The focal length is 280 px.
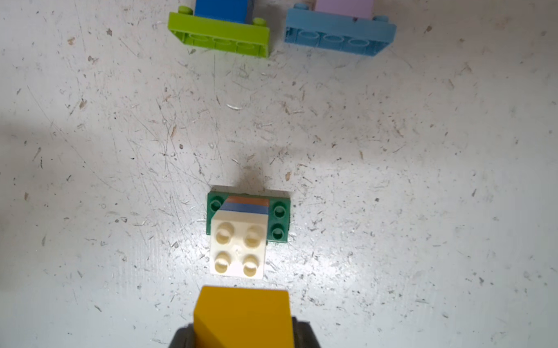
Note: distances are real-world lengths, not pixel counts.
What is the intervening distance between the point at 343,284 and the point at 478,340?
4.52 inches

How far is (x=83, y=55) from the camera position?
7.86 inches

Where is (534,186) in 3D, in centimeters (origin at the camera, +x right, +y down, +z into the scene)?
(18.2, 0.9, 22.9)

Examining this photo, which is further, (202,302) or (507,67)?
(507,67)

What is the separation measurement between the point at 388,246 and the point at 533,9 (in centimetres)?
17.7

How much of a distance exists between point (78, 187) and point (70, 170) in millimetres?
14

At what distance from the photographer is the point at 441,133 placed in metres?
0.221

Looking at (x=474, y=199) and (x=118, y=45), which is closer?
(x=118, y=45)

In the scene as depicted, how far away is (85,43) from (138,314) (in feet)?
0.706

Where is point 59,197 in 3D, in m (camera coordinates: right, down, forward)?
(-0.187, 0.019, 0.209)

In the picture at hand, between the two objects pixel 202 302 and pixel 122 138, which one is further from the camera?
pixel 122 138

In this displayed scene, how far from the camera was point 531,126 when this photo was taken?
0.224 m

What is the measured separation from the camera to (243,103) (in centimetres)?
21.0

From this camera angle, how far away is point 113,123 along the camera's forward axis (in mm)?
206

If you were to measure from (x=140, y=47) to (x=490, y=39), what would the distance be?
24.9 cm

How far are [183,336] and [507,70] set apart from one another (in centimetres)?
25.7

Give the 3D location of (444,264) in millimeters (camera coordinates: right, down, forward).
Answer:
(126, 66, 232)

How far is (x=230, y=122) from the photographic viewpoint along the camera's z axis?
0.693 ft

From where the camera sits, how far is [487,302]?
237mm

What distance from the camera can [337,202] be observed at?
0.730 feet

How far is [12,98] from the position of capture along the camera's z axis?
19.9 cm
